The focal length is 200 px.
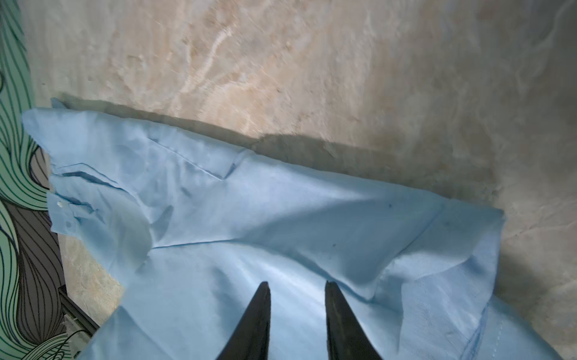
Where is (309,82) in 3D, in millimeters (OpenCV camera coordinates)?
(10, -70, 159)

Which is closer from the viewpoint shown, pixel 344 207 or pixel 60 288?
pixel 344 207

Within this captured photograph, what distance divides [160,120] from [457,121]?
292mm

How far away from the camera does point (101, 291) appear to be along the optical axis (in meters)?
0.410

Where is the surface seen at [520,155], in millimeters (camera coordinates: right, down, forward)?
(125, -11, 113)

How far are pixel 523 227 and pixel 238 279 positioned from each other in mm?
189

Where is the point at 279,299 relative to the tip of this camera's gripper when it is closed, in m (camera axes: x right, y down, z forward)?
(-0.011, 0.032, 0.052)

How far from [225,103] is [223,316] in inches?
6.94

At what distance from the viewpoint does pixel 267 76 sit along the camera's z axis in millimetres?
174

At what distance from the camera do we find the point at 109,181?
287 mm

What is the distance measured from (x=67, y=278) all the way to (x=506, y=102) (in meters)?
0.814

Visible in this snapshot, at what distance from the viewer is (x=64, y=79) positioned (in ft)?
1.126

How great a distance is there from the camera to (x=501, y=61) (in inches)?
4.36

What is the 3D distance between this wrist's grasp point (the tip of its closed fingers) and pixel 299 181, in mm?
73

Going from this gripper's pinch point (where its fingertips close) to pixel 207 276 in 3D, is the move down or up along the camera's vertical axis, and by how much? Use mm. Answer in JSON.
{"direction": "down", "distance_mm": 27}

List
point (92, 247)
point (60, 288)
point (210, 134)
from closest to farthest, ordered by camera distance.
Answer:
point (210, 134) < point (92, 247) < point (60, 288)

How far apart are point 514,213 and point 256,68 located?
0.673 ft

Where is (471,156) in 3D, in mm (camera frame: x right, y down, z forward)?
(106, -12, 122)

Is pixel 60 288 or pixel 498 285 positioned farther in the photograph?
pixel 60 288

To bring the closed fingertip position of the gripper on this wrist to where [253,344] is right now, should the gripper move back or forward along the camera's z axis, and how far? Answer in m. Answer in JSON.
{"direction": "back", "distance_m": 0.033}

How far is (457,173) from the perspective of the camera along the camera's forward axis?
0.126 metres

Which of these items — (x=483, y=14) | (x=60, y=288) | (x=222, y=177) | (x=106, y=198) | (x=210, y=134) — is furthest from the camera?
(x=60, y=288)

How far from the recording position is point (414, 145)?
13.4 centimetres

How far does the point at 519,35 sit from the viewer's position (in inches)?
4.19

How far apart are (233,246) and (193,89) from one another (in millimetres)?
162

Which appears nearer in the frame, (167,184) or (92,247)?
(167,184)

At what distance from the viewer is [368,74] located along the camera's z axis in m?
0.140
